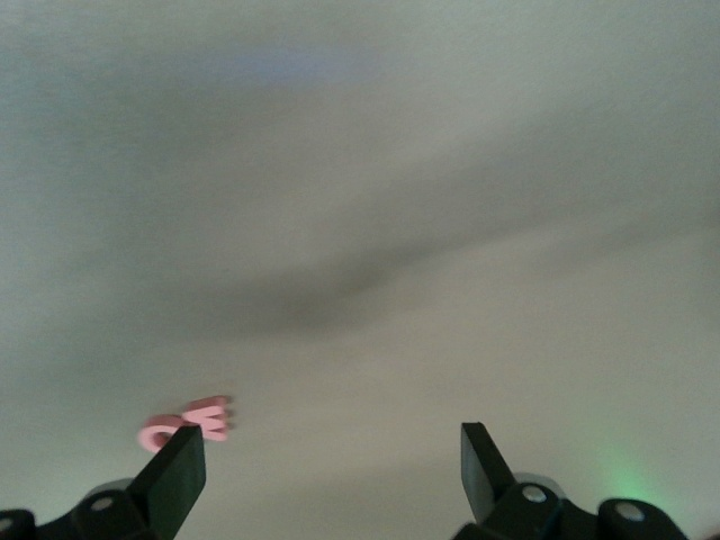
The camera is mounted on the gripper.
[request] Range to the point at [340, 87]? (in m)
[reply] 0.172 m
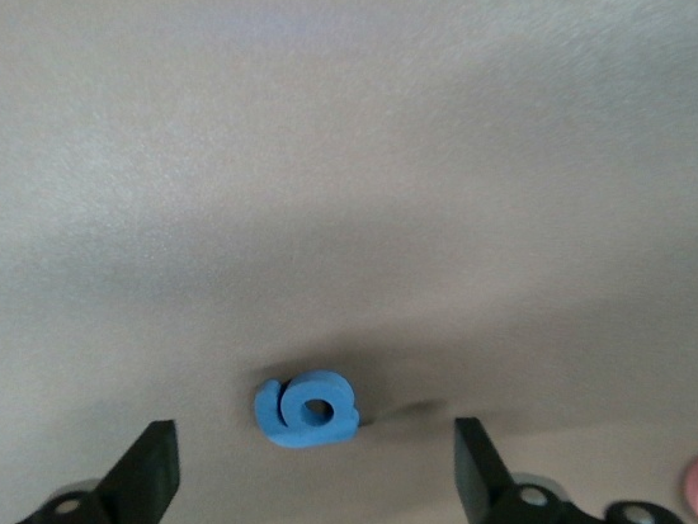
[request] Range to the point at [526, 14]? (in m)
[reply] 0.135 m
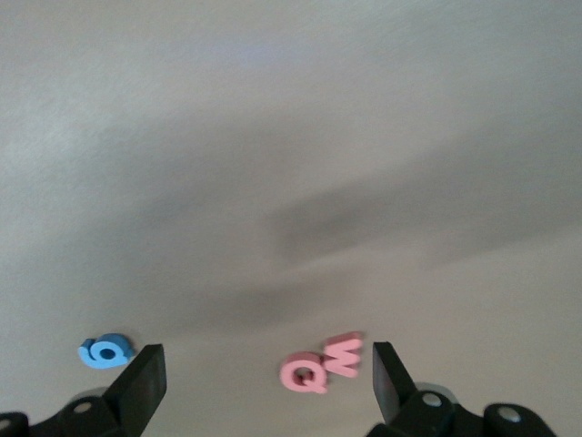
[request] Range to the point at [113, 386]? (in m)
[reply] 0.115 m
